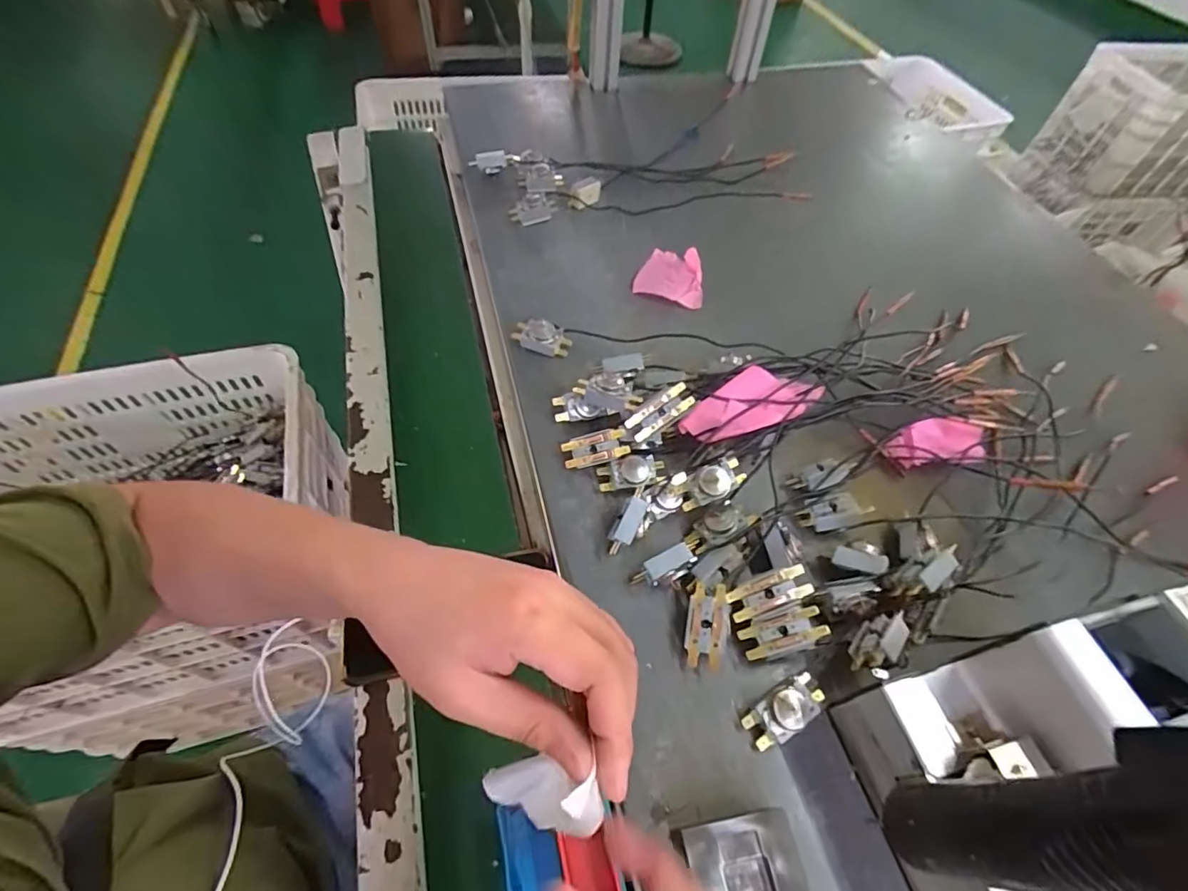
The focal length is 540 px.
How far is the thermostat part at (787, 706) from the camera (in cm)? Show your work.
Edge pixels: (752, 745), (823, 692)
Physical size ≈ 6.1 cm
Size in pixels = √((823 - 752)² + (745 - 692)²) = 89 px
Distance from the camera = focal length × physical size / size in pixels = 540 × 6.1 / 89 = 37.0 cm
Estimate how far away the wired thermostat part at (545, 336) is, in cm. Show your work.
Edge pixels: (514, 327), (570, 347)
Physical size ≈ 6.1 cm
Size in pixels = √((570 - 514)² + (347 - 327)²) = 59 px
Distance from the camera = focal length × physical size / size in pixels = 540 × 6.1 / 59 = 55.8 cm
